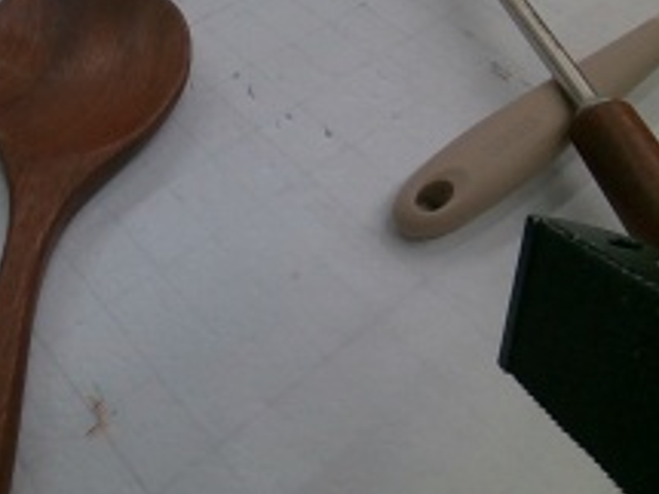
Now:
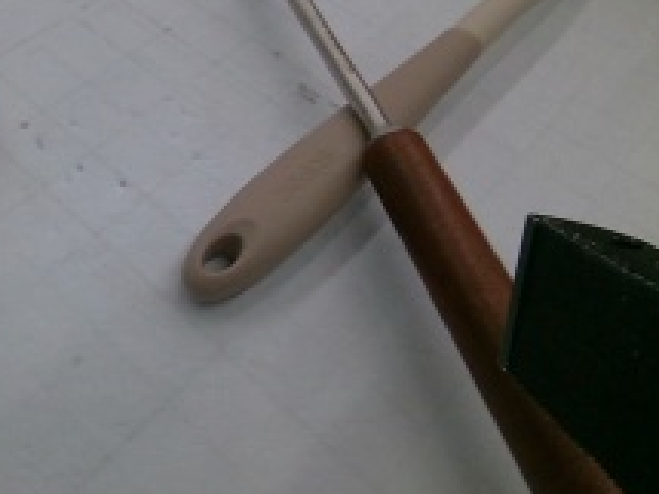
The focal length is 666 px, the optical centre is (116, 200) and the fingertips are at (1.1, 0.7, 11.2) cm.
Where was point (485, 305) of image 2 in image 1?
out of view
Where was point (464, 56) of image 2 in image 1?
out of view
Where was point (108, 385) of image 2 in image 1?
[324, 298]
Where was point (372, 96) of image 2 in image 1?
[579, 71]
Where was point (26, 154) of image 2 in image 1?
[239, 101]
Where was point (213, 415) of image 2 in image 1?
[420, 334]
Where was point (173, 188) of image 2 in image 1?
[375, 141]
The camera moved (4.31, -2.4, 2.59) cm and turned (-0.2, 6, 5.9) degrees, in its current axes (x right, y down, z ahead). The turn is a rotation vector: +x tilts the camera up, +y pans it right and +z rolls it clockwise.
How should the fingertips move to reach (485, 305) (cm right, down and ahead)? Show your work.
In image 1: out of view, so can't triangulate
Estimated depth ~ 14.7 cm
Right of the camera = (x - centre x) * depth / focal length = (485 - 116) * 14.7 / 666 = 8.1 cm
Down from the camera = (y - centre y) * depth / focal length = (305 - 200) * 14.7 / 666 = 2.3 cm
From the fingertips = (right, down, depth) - fingertips = (8.1, 2.3, 14.7) - (1.1, 0.7, 11.2) = (7.0, 1.6, 3.5) cm
Would the fingertips close on that exact spot? no
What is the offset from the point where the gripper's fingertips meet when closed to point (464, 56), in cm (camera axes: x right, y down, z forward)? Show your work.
In image 1: out of view, so can't triangulate
Estimated depth ~ 21.6 cm
Right of the camera = (x - centre x) * depth / focal length = (464 - 116) * 21.6 / 666 = 11.3 cm
Down from the camera = (y - centre y) * depth / focal length = (56 - 200) * 21.6 / 666 = -4.7 cm
From the fingertips = (right, down, depth) - fingertips = (11.3, -4.7, 21.6) - (1.1, 0.7, 11.2) = (10.2, -5.4, 10.4) cm
Would the fingertips close on that exact spot? no
